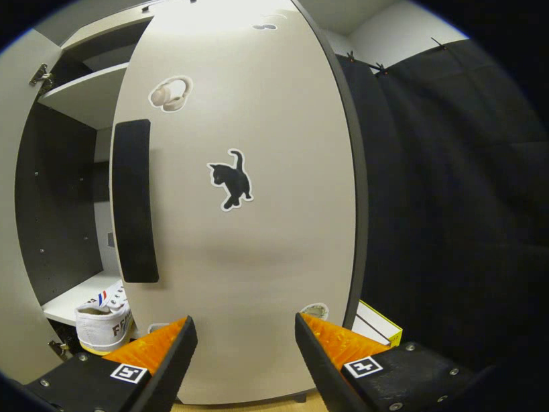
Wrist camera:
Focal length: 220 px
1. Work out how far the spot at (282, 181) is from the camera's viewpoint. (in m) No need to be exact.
0.20
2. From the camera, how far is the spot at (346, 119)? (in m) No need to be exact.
0.22
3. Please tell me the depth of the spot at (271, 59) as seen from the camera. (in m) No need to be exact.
0.20
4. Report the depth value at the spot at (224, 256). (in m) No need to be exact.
0.19
